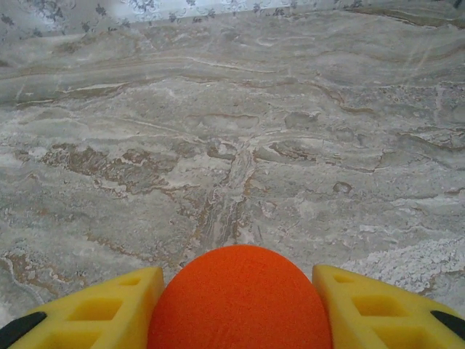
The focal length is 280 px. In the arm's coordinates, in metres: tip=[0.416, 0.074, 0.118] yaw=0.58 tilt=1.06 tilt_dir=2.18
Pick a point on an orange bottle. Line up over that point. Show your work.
Orange bottle: pixel (240, 301)
Spot straight below the gripper: (236, 282)
Error right in the image ≈ 0.001 m
Error up in the image ≈ -0.009 m
Image right, in the arm's axes = (cos(yaw), sin(yaw)) = (cos(0.58), sin(0.58)) = (0.836, 0.548)
Image up, in the arm's axes = (-sin(yaw), cos(yaw)) = (-0.548, 0.836)
Move = error right · image right + error up · image up = 0.001 · (0.836, 0.548) + (-0.009) · (-0.548, 0.836) = (0.006, -0.007) m
New position = tip + move = (0.416, 0.074) + (0.006, -0.007) = (0.422, 0.067) m
Length of the move = √(0.006² + (-0.007)²) = 0.009 m
Lined up before the move (within 0.02 m)? 0.009 < 0.02, so yes
